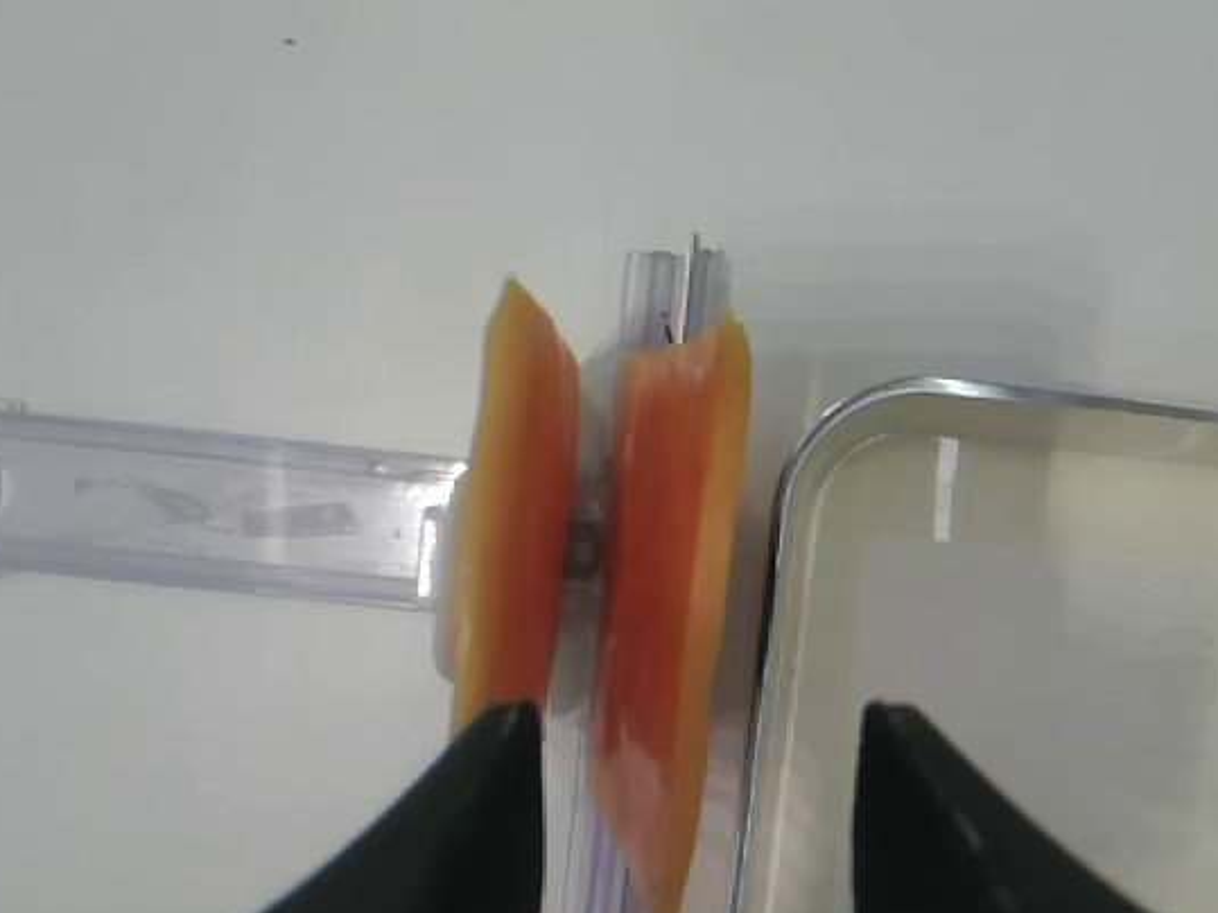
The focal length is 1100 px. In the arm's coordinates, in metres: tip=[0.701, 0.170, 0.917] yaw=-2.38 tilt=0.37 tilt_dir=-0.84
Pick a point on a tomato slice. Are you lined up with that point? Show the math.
Tomato slice: at (681, 419)
Going straight down, the gripper lands at: (693, 686)
Gap right in the picture ~ -0.001 m
Gap up in the picture ~ 0.040 m
Picture right, in the arm's axes = (cos(yaw), sin(yaw)) = (cos(-2.38), sin(-2.38)) = (-0.724, -0.690)
Picture up, in the arm's axes = (-sin(yaw), cos(yaw)) = (0.690, -0.724)
Move = gap right * picture right + gap up * picture up = -0.001 * (-0.724, -0.690) + 0.040 * (0.690, -0.724) = (0.028, -0.028) m
Target = tip + move = (0.701, 0.170) + (0.028, -0.028) = (0.729, 0.142) m
Length of the move = sqrt(0.028**2 + (-0.028)**2) = 0.040 m
Lined up (within 0.02 m)? 0.040 >= 0.02, so no
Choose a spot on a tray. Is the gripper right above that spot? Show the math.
Tray: at (1144, 604)
Going straight down, the gripper lands at: (693, 686)
Gap right in the picture ~ 0.103 m
Gap up in the picture ~ 0.002 m
Picture right, in the arm's axes = (cos(yaw), sin(yaw)) = (cos(-2.38), sin(-2.38)) = (-0.724, -0.690)
Picture up, in the arm's axes = (-sin(yaw), cos(yaw)) = (0.690, -0.724)
Move = gap right * picture right + gap up * picture up = 0.103 * (-0.724, -0.690) + 0.002 * (0.690, -0.724) = (-0.073, -0.073) m
Target = tip + move = (0.701, 0.170) + (-0.073, -0.073) = (0.628, 0.097) m
Length of the move = sqrt((-0.073)**2 + (-0.073)**2) = 0.103 m
Lined up (within 0.02 m)? 0.103 >= 0.02, so no
